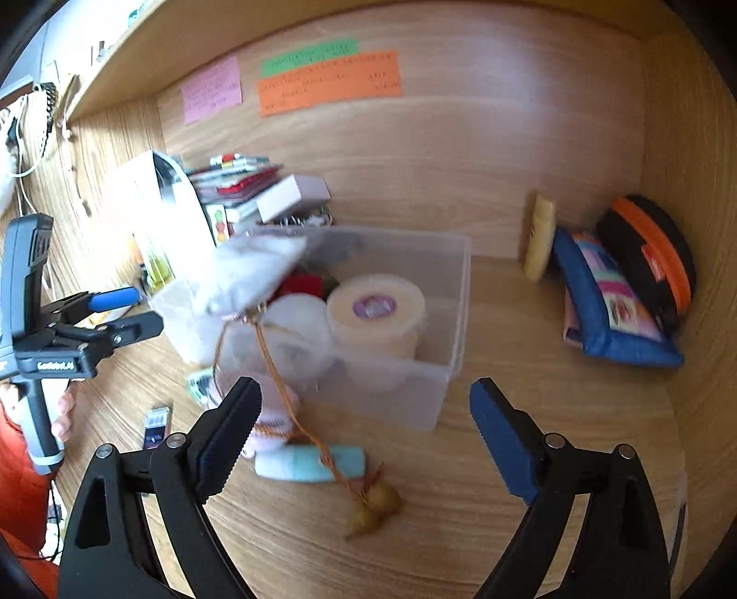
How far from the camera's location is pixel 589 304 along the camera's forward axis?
18.3 cm

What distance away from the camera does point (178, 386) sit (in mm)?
230

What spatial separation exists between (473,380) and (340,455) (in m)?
0.118

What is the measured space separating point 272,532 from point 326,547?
0.036m

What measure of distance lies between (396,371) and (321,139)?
33.6cm

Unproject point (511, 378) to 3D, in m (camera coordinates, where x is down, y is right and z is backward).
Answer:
(0.058, 0.119, -0.206)

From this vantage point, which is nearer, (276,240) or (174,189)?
(276,240)

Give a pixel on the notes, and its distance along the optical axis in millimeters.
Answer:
[329,82], 282 millimeters

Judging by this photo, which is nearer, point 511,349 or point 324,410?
point 324,410

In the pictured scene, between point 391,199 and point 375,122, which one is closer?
point 375,122

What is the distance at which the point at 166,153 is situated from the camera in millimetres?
416

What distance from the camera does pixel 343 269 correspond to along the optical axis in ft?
1.032

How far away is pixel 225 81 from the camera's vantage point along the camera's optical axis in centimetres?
30.4

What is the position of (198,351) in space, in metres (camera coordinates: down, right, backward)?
(0.042, -0.158, -0.236)

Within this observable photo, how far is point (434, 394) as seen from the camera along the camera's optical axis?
0.150m

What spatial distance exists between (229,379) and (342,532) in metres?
0.119

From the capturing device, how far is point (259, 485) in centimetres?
15.5

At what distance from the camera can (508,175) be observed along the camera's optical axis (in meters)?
0.289
